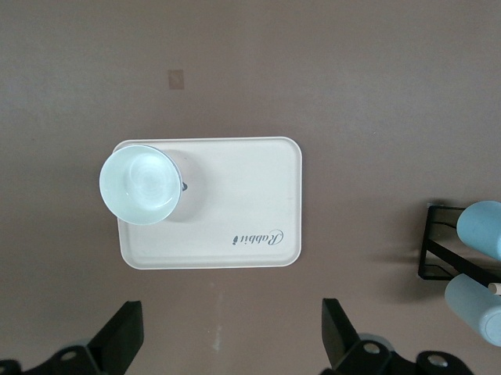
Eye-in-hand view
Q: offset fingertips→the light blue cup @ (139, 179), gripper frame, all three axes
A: Left 0.169 meters, then up 0.053 meters, then forward 0.319 meters.
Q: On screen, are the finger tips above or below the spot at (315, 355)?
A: Above.
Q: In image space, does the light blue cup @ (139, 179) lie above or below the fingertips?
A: Above.
